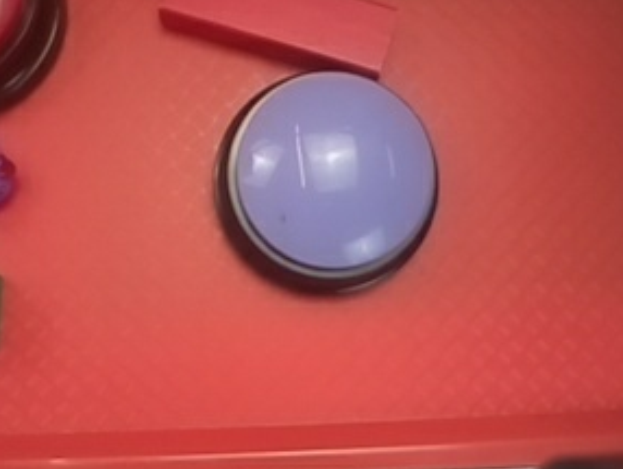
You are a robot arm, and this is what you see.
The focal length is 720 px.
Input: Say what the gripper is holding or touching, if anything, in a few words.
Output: Nothing that can be seen
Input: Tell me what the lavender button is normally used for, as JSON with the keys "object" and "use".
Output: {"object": "lavender button", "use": "being pressed to trigger something, such as a sound or a light"}
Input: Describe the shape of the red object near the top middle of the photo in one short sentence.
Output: It is a long, straight-edged rectangular block.
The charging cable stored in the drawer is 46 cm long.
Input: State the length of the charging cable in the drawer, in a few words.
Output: 46 cm
Input: Report the depth value at the red block seen at (277, 14). Answer in inches. No need to be exact.
Output: 11 in.
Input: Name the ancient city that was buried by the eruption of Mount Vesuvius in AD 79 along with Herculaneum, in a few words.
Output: Pompeii
